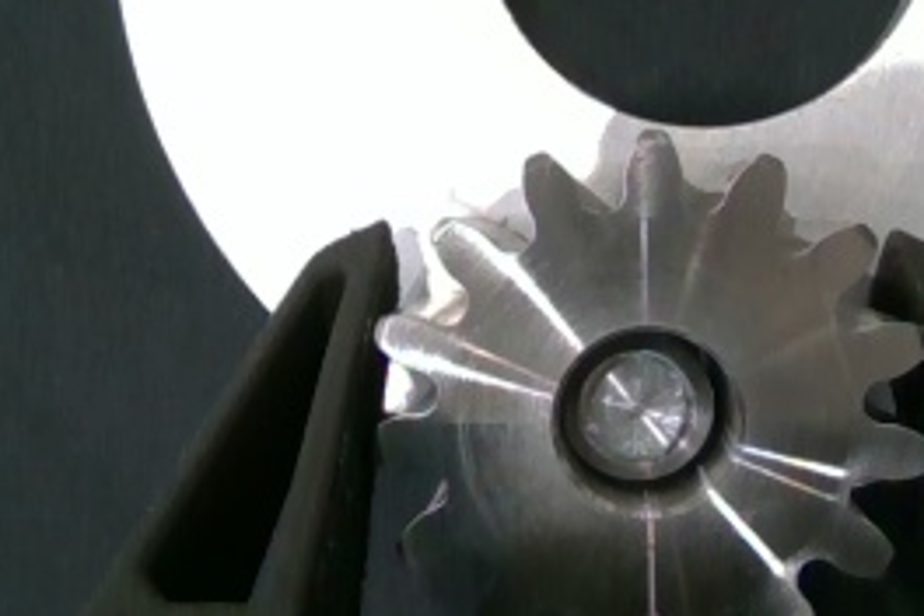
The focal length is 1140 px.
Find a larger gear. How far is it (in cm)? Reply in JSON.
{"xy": [652, 351], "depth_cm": 9.9}
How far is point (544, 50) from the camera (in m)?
0.136
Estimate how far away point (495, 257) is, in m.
0.101
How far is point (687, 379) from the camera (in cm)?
9.8
